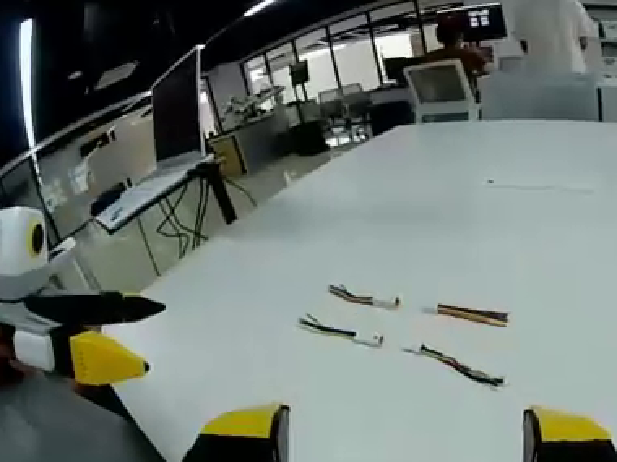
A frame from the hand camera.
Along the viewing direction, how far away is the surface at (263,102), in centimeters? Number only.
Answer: 544.0
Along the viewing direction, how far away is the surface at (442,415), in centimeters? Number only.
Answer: 19.9
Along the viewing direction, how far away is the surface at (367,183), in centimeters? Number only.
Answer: 69.9
